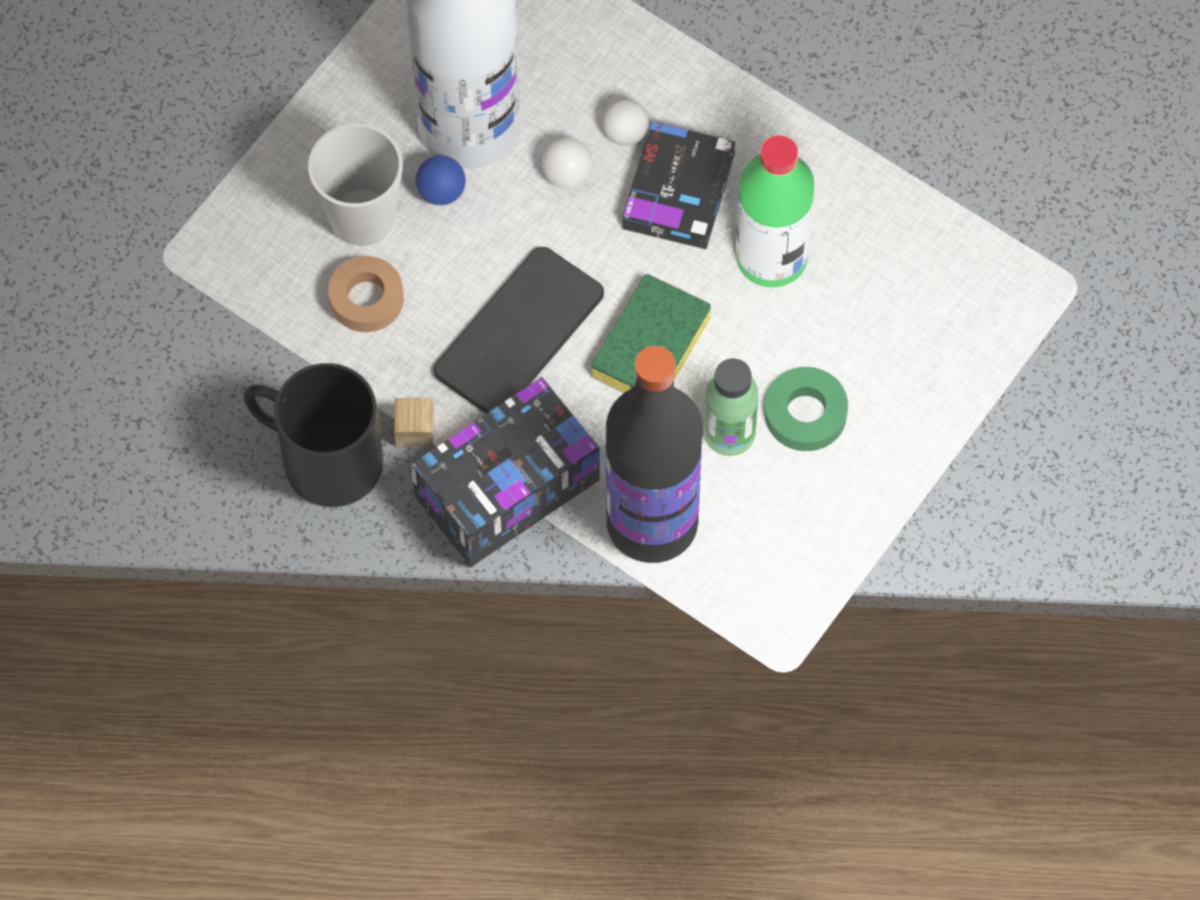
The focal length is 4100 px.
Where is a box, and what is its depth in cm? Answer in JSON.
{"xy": [678, 185], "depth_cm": 345.5}
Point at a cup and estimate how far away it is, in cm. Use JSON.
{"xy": [357, 181], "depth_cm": 347.0}
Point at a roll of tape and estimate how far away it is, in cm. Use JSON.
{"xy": [358, 275], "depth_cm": 343.5}
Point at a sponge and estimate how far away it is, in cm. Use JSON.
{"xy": [649, 326], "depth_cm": 340.2}
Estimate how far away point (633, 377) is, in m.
3.383
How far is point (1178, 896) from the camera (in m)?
3.921
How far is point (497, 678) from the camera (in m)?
4.015
